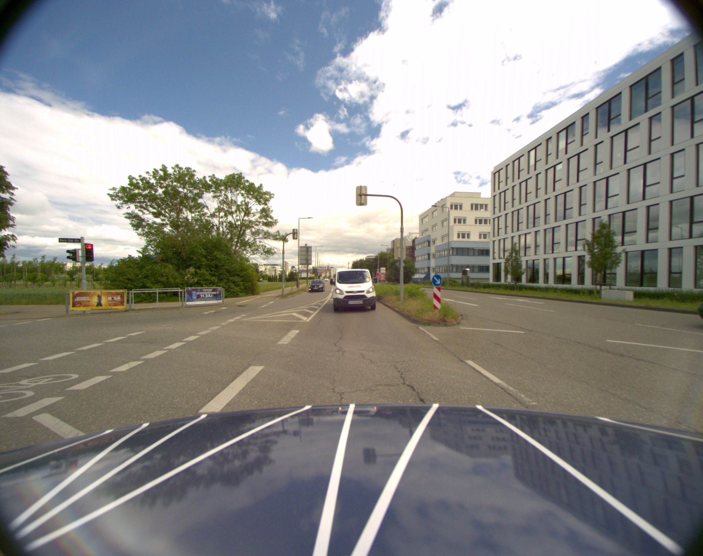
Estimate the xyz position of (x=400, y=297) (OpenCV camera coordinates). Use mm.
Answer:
(2528, 902, 12999)

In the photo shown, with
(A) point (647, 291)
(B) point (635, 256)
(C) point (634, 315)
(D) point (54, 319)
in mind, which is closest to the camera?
(C) point (634, 315)

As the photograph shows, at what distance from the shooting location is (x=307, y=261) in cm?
4607

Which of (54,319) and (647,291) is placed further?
(647,291)

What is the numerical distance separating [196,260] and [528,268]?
1301 inches

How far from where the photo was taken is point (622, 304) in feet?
36.1

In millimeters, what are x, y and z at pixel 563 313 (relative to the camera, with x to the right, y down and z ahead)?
(8533, 1335, 9999)

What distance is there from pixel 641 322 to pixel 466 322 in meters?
5.39

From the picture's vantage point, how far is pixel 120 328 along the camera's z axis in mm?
8859

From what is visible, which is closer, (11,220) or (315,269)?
(11,220)

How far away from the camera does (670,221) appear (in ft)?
60.9

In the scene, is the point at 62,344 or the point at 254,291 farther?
the point at 254,291

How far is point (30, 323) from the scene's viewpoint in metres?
9.88

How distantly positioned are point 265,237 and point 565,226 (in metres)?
33.4

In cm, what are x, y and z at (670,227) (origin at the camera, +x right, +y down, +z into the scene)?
(2381, -395, 1850)

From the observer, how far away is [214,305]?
15783 millimetres

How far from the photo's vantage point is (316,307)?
13993mm

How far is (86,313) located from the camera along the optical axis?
1152 centimetres

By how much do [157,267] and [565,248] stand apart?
3827 centimetres

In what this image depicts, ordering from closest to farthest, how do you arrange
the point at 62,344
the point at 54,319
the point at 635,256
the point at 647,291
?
the point at 62,344 < the point at 54,319 < the point at 647,291 < the point at 635,256

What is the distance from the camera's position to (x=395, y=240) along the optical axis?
13.2m

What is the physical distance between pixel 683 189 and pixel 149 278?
38.7 meters

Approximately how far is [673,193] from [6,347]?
118 feet
